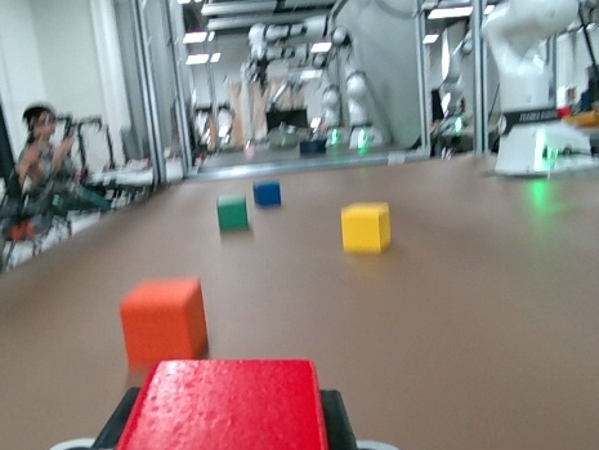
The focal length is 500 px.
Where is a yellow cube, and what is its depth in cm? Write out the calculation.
Pixel: (367, 232)
Edges: (343, 228), (389, 228)
Apparent span = 389 - 343 = 46 px
True span: about 5.9 cm
Distance from the camera = focal length * true span / apparent span = 500 * 5.9 / 46 = 64.1 cm
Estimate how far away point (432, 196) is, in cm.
98.3
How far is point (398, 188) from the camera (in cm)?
113.3
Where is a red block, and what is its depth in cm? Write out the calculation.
Pixel: (224, 449)
Edges: (119, 444), (326, 444)
Apparent span = 326 - 119 = 207 px
True span: about 4.8 cm
Distance from the camera = focal length * true span / apparent span = 500 * 4.8 / 207 = 11.6 cm
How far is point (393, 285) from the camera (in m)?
0.486
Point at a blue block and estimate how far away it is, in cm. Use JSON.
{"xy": [267, 191], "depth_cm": 108.8}
